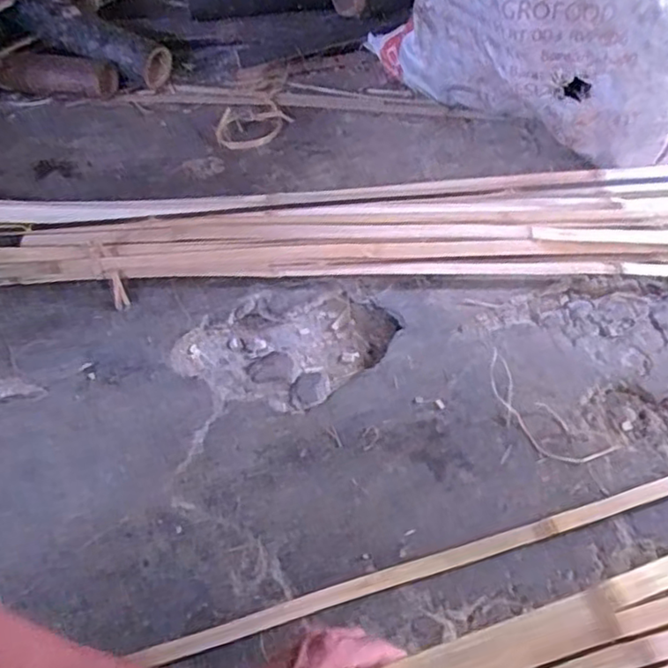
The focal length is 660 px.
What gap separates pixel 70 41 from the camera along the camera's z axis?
112.2 cm

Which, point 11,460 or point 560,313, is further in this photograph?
point 560,313

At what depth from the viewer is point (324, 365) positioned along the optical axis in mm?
790

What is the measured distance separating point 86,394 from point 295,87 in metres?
0.683

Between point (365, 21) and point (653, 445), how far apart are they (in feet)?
2.658

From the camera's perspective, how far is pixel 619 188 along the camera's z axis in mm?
936

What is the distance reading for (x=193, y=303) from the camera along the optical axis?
0.823 metres

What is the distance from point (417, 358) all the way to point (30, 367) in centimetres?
46.0

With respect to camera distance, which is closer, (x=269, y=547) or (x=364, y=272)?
(x=269, y=547)

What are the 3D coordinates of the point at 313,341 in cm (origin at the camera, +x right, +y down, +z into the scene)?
(-2.6, 0.9, 82.4)

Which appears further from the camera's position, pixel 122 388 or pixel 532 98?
pixel 532 98

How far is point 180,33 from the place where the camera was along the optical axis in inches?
50.77

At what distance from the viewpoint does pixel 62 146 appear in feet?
3.323

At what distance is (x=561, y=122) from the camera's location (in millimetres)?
939

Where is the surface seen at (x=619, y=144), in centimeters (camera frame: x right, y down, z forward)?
(39.9, -26.6, 95.1)

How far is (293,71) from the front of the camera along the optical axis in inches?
44.95

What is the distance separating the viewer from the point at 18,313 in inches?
32.11

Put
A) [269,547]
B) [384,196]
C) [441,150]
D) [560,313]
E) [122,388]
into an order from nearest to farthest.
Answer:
[269,547]
[122,388]
[560,313]
[384,196]
[441,150]

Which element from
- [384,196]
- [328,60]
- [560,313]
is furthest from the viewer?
[328,60]

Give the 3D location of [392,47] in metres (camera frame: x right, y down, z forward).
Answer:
(0.098, -0.483, 1.114)

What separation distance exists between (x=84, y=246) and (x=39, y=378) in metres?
0.186

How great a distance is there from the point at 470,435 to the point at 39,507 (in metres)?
0.459

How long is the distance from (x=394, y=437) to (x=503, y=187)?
0.415 m
